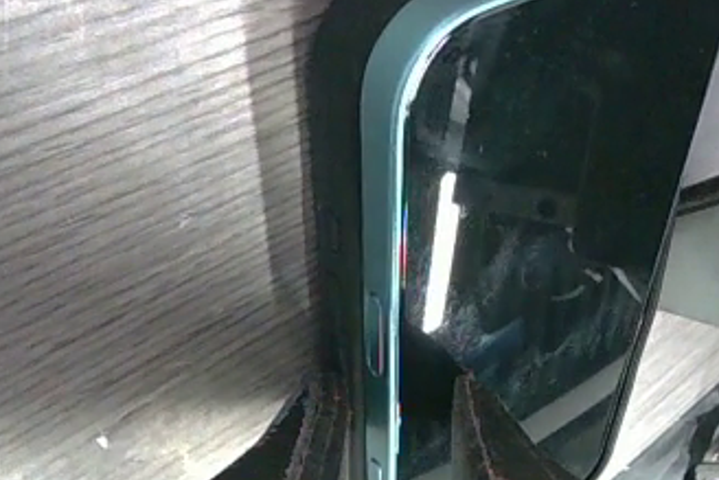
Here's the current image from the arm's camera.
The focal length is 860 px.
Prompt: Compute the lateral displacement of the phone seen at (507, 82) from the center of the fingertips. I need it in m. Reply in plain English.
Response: Looks like 0.015 metres right.

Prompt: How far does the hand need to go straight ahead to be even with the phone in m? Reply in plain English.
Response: Close to 0.011 metres.

